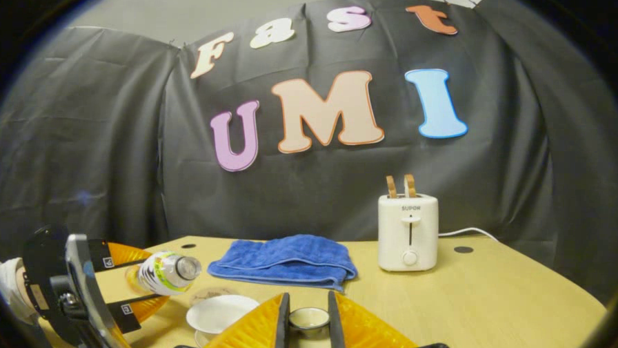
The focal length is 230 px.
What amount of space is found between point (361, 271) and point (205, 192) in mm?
811

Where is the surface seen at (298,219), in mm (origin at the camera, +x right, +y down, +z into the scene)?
(-37, 191, 798)

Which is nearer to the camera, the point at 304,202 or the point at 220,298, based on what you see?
the point at 220,298

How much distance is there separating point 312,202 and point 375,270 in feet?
1.327

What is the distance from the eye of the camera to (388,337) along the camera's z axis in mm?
69

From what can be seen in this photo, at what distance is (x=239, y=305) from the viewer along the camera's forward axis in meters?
0.217

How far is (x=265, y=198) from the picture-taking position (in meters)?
0.848

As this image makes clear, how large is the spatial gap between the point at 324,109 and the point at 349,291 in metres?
0.667

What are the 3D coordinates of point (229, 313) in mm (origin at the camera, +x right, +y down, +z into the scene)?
(-98, 185, 202)

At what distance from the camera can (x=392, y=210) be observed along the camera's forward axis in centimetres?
39.5

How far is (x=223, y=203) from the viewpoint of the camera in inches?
36.18

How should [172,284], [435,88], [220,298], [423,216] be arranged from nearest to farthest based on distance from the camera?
[172,284] → [220,298] → [423,216] → [435,88]

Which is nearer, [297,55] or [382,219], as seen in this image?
[382,219]

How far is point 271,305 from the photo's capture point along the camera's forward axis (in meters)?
0.111

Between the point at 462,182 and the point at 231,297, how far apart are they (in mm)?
677

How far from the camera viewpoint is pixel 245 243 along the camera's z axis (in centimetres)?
55.4

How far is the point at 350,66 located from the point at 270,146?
0.471 m

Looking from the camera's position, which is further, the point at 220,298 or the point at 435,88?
the point at 435,88

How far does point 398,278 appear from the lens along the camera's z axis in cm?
35.8

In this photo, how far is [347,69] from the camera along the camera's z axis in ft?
2.466

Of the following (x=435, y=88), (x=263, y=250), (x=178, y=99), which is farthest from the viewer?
(x=178, y=99)

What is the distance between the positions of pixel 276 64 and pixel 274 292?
95.7 centimetres

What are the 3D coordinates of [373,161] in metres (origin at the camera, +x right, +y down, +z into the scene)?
(0.211, -0.049, 0.706)
